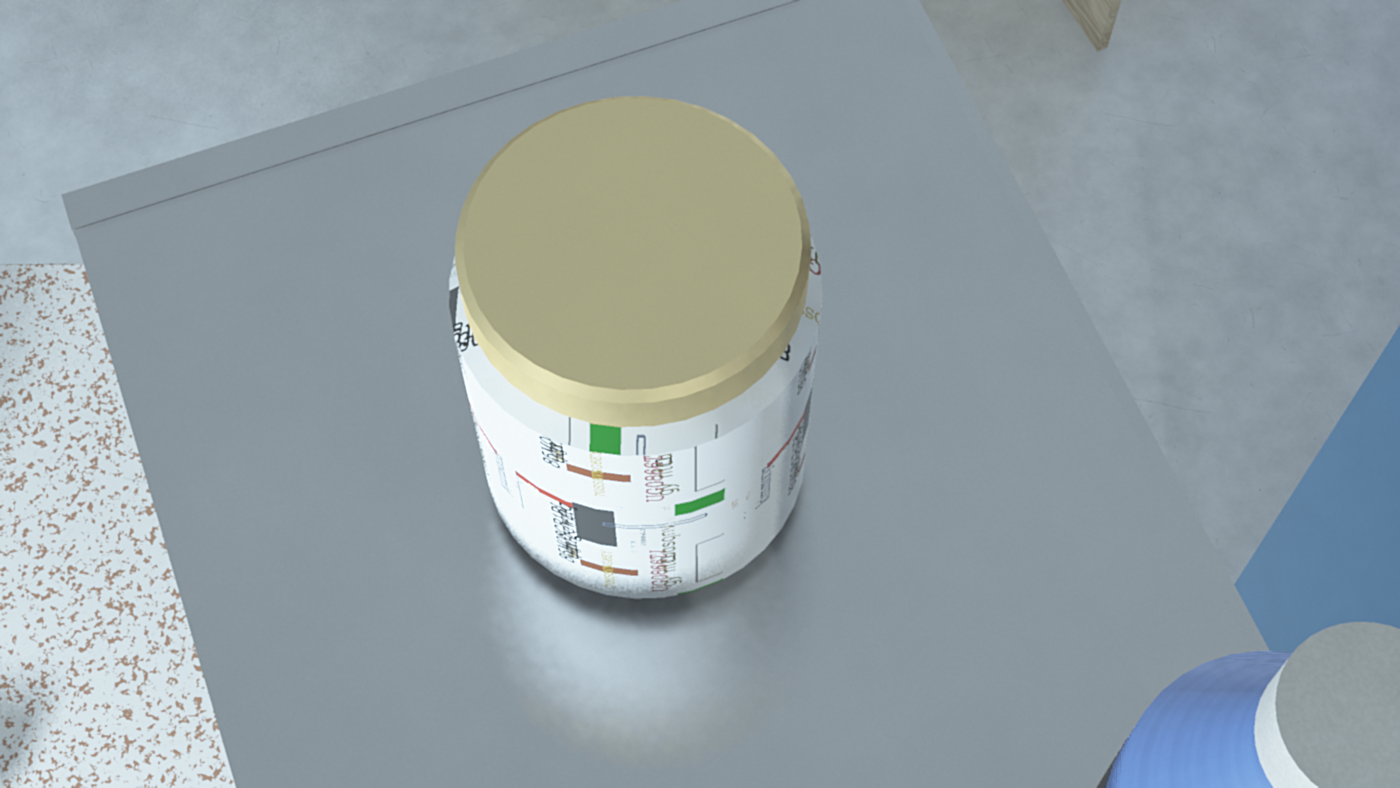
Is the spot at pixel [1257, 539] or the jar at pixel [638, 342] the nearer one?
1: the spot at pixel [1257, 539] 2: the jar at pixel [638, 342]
2
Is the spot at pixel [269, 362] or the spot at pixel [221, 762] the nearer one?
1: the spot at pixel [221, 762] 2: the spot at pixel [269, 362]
2
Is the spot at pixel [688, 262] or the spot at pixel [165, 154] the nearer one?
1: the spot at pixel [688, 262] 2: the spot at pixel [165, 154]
1
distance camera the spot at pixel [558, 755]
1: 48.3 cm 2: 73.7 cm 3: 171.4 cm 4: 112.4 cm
1
